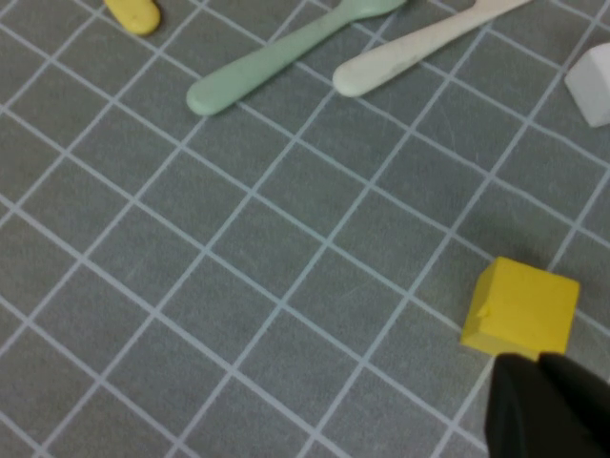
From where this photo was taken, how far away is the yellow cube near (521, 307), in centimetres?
About 24.5 centimetres from the camera.
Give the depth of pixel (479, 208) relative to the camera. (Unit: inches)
It's roughly 11.7 inches from the lens.
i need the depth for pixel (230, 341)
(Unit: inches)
The camera is 11.0 inches from pixel (230, 341).
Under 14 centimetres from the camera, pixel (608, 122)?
no
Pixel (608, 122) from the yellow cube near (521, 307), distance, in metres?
approx 0.131 metres
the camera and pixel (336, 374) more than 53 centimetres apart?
no
